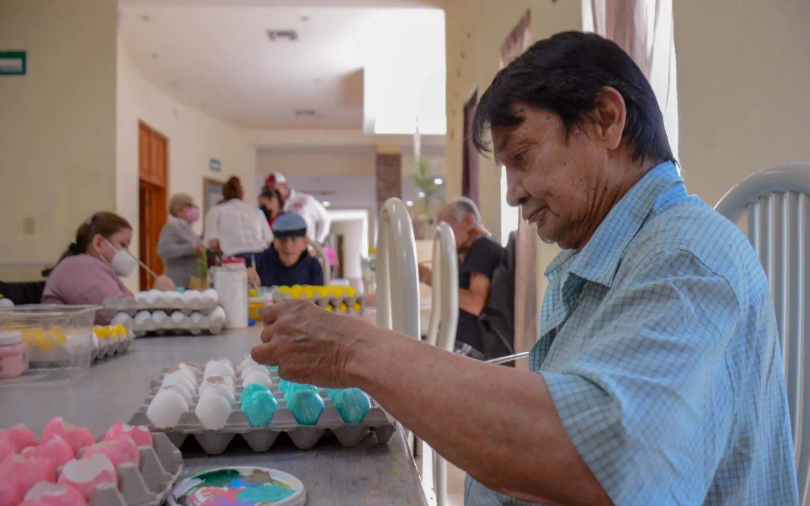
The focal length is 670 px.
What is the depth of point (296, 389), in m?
0.988
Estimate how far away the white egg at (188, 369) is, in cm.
120.0
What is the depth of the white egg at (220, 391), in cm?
95.5
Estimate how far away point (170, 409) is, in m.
0.875
